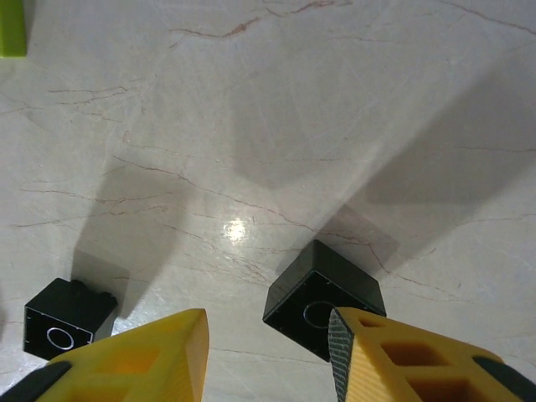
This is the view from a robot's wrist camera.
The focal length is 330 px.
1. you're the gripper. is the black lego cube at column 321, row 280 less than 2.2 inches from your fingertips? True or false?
True.
